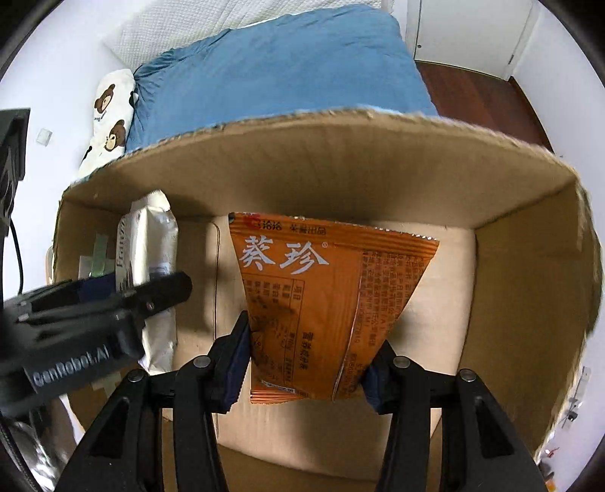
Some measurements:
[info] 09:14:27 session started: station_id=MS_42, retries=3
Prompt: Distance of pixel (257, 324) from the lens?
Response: Depth: 85 mm.

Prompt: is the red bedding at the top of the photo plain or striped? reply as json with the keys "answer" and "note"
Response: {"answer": "plain", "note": "the bedding is blue, not red"}

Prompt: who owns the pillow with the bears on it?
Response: can't tell from the photo

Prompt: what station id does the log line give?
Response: the station id is MS_42.

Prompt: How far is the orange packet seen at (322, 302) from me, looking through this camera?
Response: The camera is 76 mm from the orange packet seen at (322, 302).

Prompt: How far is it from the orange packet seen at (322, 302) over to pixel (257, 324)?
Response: Close to 27 mm.

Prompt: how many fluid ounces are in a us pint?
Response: there are 16 us fluid ounces in a us pint.

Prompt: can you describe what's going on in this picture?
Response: a black gripper is holding an orange packet with white chinese characters over an open cardboard box. a silvery-white packet is on the left side of the box, and behind it there's a bed with blue bedding and a white door.

